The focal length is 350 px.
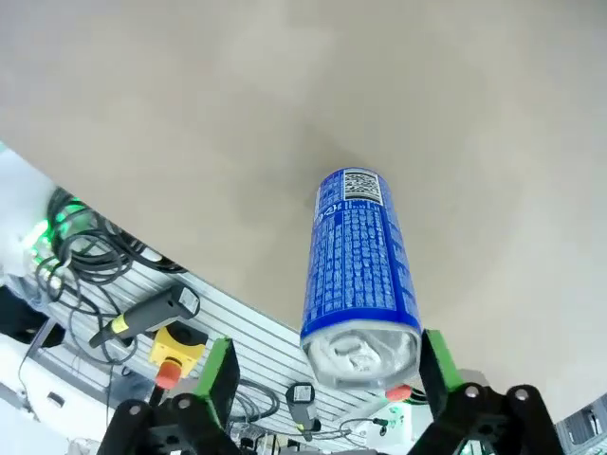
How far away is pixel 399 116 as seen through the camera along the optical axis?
7.30 inches

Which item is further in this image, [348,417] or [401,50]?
[348,417]

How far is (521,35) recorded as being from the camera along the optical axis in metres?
0.141

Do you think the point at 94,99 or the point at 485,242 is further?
the point at 485,242

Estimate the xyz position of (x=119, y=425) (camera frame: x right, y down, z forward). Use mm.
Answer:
(-51, 55, 81)

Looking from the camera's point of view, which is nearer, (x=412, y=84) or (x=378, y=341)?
(x=378, y=341)

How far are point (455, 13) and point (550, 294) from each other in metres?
0.247

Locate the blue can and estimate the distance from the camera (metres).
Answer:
(359, 257), 0.131 metres

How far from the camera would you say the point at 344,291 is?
0.119 metres

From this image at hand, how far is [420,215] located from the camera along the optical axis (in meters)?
0.223

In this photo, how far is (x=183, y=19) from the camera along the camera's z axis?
0.538 feet

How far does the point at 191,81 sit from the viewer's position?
187 millimetres

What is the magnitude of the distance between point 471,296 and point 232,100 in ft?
0.776

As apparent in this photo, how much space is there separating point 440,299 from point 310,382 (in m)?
0.363

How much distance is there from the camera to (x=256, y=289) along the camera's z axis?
0.284 m

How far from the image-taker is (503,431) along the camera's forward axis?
0.077 metres

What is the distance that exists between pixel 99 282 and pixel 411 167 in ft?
1.410

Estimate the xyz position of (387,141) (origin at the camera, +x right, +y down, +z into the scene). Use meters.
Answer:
(0.056, -0.058, 0.196)
